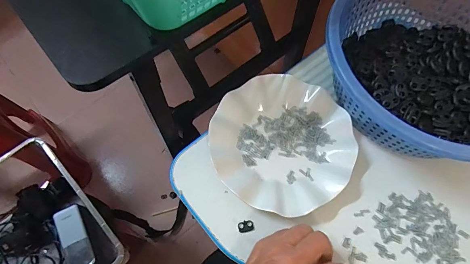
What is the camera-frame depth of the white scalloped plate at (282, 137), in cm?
39.5
